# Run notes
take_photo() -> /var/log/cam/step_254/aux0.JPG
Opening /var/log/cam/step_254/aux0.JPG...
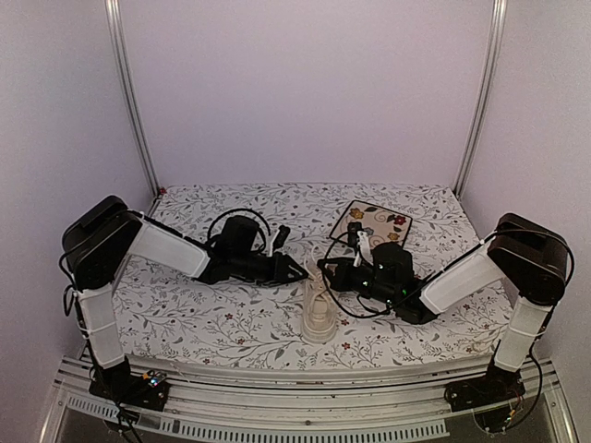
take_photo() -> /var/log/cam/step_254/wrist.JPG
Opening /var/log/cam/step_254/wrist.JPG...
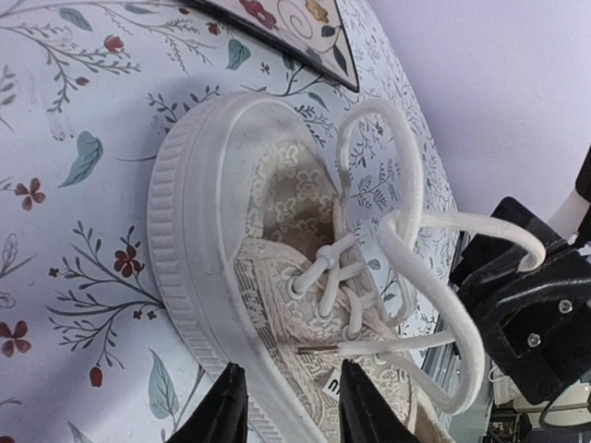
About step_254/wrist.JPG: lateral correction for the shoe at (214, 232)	left
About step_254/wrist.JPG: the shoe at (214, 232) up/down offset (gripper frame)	up 3.7 cm
